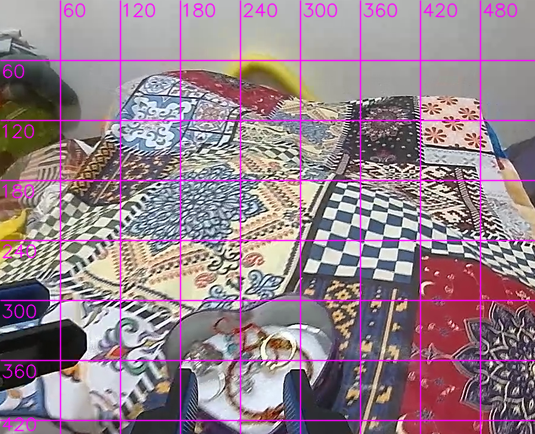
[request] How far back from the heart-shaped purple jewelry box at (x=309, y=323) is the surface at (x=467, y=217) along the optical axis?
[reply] 0.186 meters
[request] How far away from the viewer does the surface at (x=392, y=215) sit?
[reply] 0.325 meters
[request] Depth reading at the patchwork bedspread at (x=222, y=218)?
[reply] 0.326 meters
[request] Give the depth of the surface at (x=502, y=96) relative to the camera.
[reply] 1.169 meters
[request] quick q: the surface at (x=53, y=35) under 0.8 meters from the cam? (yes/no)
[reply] No
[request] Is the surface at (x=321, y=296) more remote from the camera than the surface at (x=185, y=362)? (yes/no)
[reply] Yes
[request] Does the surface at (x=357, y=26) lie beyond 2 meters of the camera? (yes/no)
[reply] No
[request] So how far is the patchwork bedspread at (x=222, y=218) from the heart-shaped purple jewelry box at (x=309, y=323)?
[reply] 0.149 meters
